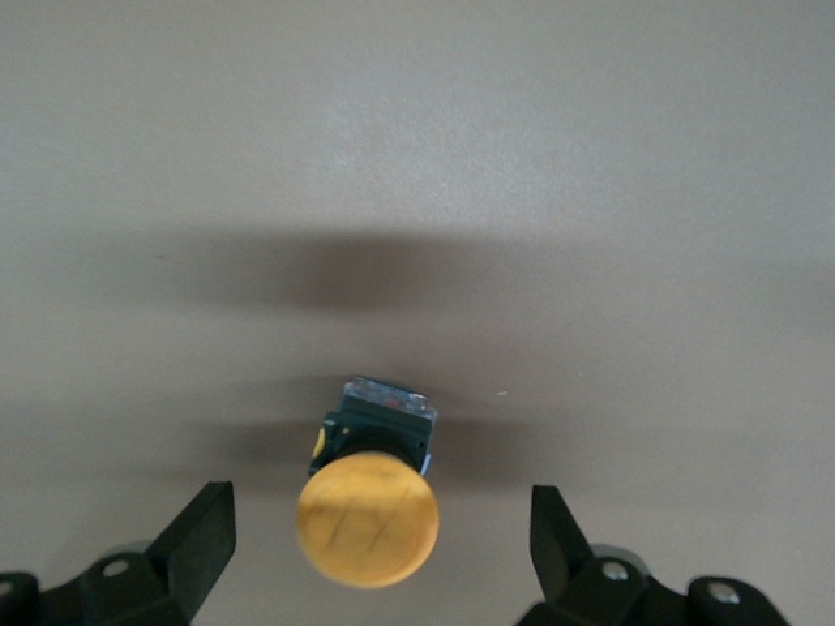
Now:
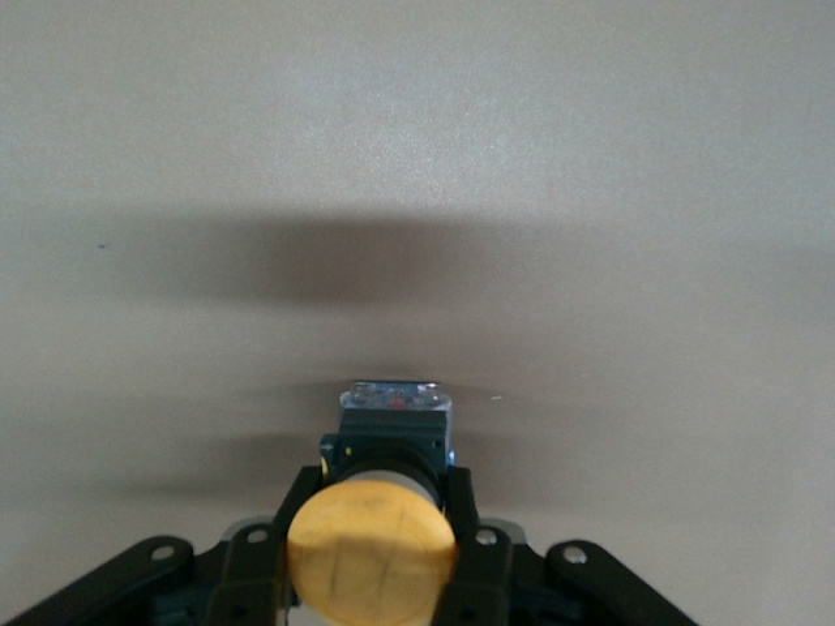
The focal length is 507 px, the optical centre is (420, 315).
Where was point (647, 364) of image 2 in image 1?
[636, 365]
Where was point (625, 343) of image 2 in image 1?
[616, 346]
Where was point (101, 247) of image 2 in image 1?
[160, 257]
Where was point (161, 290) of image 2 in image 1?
[210, 295]
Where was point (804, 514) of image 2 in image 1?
[779, 503]
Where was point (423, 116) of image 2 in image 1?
[440, 147]
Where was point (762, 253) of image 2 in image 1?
[738, 267]
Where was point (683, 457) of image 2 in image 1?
[669, 449]
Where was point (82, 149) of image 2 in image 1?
[148, 173]
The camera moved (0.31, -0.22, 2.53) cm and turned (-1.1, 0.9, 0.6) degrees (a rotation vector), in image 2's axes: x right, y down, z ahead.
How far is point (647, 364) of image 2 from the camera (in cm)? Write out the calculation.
Same point in image 1: (636, 365)
Lens distortion: small
Without the rotation = (636, 365) rotated by (1.1, -0.9, -0.6) degrees = (627, 353)
Disparity in x = 627 − 647 = -20 px
Pixels from centre = 627 − 420 = 207 px
Depth = (focal length × move right − pixels from centre × move ahead) ÷ disparity = (507 × 0.31 − 207 × 2.53) ÷ (-20) = (157.17 − 523.71) ÷ (-20) = -366.54 ÷ (-20) = 18.3 cm
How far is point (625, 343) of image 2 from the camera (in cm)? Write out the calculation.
Same point in image 1: (616, 346)
Lens distortion: small
Without the rotation = (616, 346) rotated by (1.1, -0.9, -0.6) degrees = (607, 334)
Disparity in x = 607 − 625 = -18 px
Pixels from centre = 607 − 420 = 187 px
Depth = (focal length × move right − pixels from centre × move ahead) ÷ disparity = (507 × 0.31 − 187 × 2.53) ÷ (-18) = (157.17 − 473.11) ÷ (-18) = -315.94 ÷ (-18) = 17.6 cm
